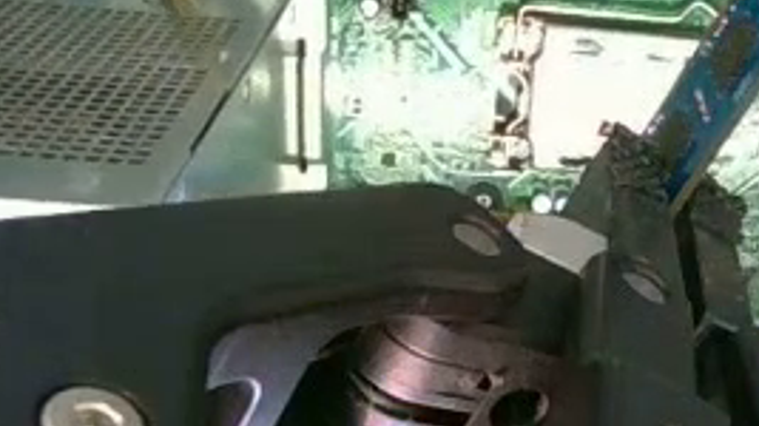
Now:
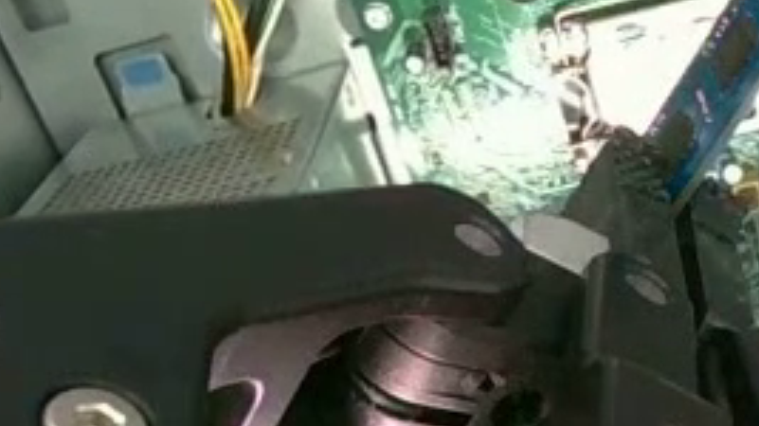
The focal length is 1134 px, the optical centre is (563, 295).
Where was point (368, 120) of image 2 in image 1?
[298, 44]
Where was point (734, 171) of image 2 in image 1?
hidden
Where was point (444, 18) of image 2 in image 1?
out of view
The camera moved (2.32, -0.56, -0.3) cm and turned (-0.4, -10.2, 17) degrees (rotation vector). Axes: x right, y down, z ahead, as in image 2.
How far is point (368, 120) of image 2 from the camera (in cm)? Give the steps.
In image 1: (298, 44)
Lens distortion: small
With the camera's turn undone = (298, 44) rotated by (0.4, 10.2, -17) degrees = (441, 100)
Parallax in x = 441 - 368 = 73 px
Pixels from centre = 441 - 563 = -122 px
Depth = (focal length * move right - pixels from centre * move ahead) / parallax = (1134 * 2.32 - (-122) * (-0.3)) / 73 = (2630.88 - 36.6) / 73 = 2594.28 / 73 = 35.5 cm
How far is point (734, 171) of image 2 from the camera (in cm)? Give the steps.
In image 1: hidden, so can't triangulate
Depth: about 34.6 cm
